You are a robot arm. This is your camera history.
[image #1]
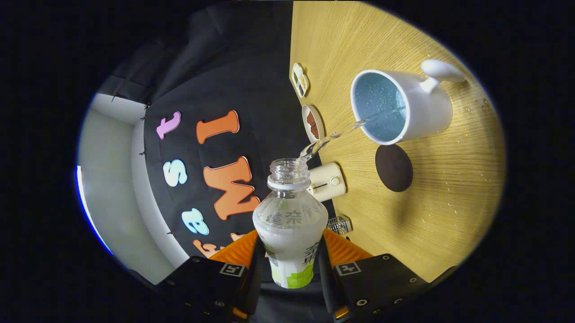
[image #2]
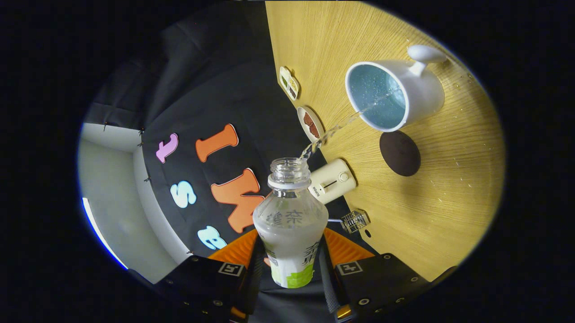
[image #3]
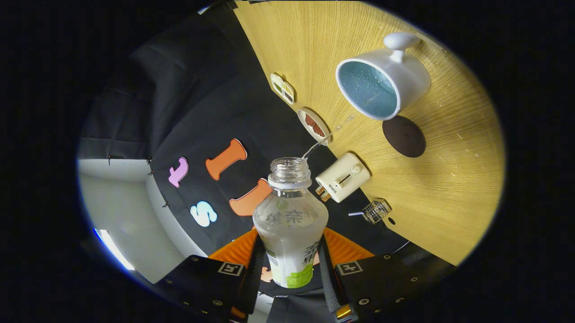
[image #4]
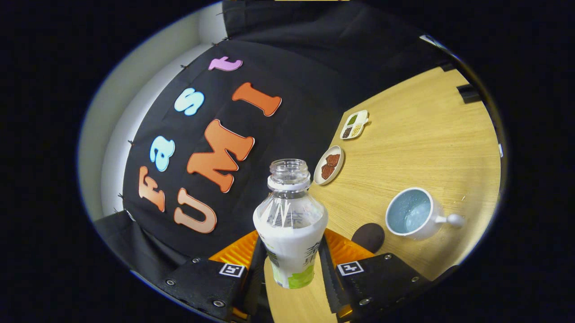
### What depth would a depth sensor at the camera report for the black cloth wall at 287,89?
78.3 cm

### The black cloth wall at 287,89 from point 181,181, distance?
86.8 cm

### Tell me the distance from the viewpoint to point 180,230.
62.1 cm

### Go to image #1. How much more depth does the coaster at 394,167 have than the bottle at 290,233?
11.9 cm

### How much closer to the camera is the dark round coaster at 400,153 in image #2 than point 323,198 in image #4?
31.6 cm

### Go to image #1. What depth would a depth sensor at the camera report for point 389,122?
12.3 cm

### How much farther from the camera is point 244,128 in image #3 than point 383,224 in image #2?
45.0 cm

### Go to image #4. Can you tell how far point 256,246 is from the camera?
10.3 cm

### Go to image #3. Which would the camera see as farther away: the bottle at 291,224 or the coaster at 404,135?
the coaster

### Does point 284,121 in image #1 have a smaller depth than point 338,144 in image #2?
no

